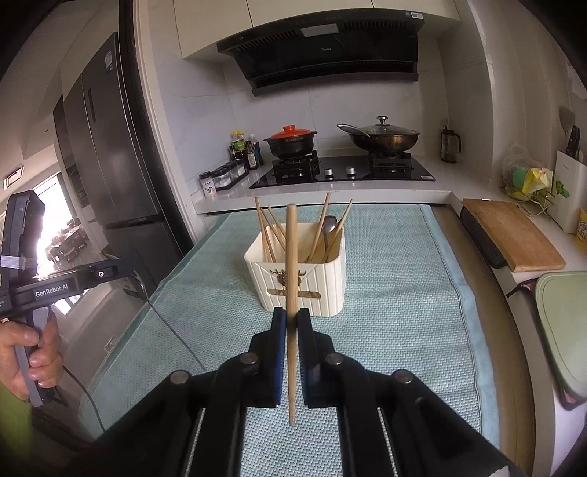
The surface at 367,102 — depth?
96.4 cm
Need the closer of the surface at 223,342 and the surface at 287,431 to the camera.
The surface at 287,431
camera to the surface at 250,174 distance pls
116.1 cm
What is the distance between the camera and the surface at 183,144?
83.4 cm
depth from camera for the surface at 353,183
77.1 cm
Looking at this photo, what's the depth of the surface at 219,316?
45.3 cm
